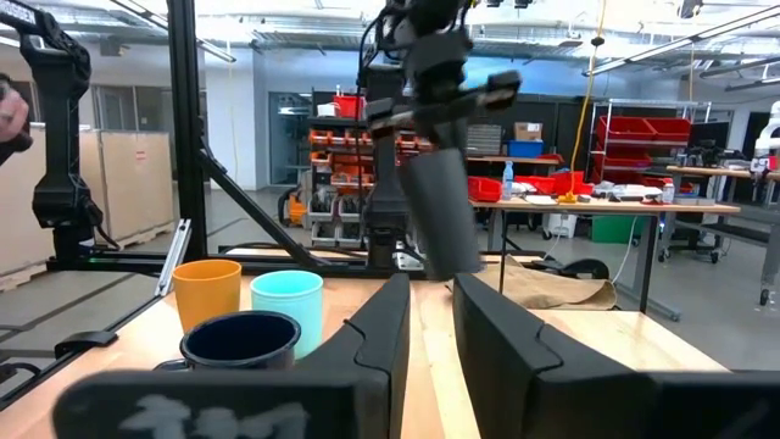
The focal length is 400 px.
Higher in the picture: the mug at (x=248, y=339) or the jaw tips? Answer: The jaw tips are higher in the picture.
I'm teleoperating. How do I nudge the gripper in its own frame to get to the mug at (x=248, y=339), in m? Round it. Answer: In gripper coordinates, the offset from the fingertips to the mug at (x=248, y=339) is 0.15 metres to the left, 0.19 metres down and 0.23 metres forward.
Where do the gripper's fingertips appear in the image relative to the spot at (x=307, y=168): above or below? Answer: The gripper's fingertips appear below the spot at (x=307, y=168) in the image.
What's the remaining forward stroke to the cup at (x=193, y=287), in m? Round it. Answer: 0.29 metres.
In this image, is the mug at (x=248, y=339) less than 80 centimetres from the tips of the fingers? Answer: Yep.
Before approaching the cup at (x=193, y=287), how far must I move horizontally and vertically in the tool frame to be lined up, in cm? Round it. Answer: Shift 23 centimetres to the left and 17 centimetres down.
